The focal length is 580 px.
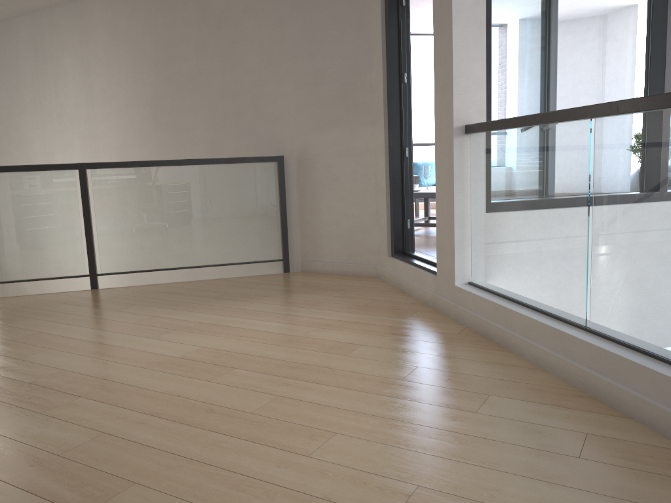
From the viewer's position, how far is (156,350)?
3.01m

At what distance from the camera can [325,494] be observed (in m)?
1.63

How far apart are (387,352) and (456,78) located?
5.02ft

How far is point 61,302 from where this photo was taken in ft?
13.8

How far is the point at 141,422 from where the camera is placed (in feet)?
7.05

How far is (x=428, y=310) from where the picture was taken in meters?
3.57

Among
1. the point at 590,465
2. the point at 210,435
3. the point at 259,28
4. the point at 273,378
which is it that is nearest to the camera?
the point at 590,465

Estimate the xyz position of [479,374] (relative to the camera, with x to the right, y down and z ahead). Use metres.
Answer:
(0.62, 0.53, 2.48)

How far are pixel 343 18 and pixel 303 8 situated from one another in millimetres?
395

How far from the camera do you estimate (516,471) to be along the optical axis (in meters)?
1.71

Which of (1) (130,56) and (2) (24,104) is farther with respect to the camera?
(2) (24,104)

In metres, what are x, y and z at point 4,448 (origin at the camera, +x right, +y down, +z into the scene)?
(-1.13, 0.67, 1.98)

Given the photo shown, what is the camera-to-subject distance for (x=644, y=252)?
2.04 m

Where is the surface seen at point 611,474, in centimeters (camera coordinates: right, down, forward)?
(79, 64, 167)

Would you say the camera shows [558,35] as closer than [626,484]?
No

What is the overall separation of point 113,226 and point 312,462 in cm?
342

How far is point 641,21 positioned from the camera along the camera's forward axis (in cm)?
360

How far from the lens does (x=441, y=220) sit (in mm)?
3446

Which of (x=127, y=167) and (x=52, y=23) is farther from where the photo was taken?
(x=52, y=23)

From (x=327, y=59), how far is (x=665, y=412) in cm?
362

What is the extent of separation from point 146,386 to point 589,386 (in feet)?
5.94

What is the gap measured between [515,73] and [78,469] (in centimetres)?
301

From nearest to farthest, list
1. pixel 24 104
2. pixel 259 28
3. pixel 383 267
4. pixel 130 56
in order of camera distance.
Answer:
1. pixel 383 267
2. pixel 259 28
3. pixel 130 56
4. pixel 24 104
